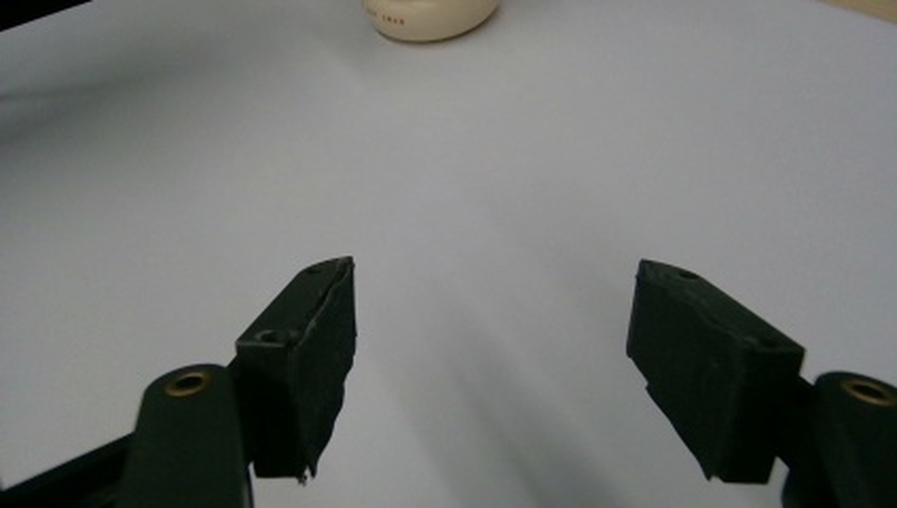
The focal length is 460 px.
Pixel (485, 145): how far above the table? 0.0 cm.
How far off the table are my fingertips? 7.6 cm.
